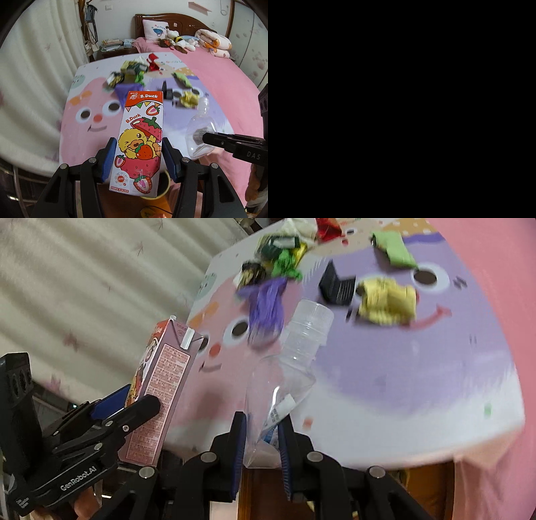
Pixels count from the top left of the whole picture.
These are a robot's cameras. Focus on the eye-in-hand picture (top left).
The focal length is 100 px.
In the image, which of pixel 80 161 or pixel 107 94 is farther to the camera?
pixel 107 94

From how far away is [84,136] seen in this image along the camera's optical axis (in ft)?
0.97

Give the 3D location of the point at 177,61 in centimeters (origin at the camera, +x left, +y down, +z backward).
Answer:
(-24.8, -33.0, -55.4)

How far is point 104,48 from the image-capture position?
109.1 centimetres

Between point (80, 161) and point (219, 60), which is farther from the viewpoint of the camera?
point (219, 60)

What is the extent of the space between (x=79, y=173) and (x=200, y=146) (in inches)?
7.03

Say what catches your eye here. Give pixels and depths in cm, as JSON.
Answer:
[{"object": "table", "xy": [83, 134], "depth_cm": 30.0}, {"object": "strawberry milk carton", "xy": [140, 139], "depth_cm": 10.9}]

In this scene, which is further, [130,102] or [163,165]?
[163,165]

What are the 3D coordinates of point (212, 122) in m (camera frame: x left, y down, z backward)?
(-0.128, 0.015, -0.144)

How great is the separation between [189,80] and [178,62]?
0.18 metres

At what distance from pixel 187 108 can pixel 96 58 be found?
152.2cm

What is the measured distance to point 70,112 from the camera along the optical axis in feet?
1.15

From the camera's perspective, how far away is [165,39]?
1.03 m

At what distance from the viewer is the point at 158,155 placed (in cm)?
9.7

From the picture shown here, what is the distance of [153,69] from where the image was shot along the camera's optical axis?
1.562ft

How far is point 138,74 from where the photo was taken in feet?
1.24

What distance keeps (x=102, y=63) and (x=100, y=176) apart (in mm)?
641

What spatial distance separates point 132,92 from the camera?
15.0cm
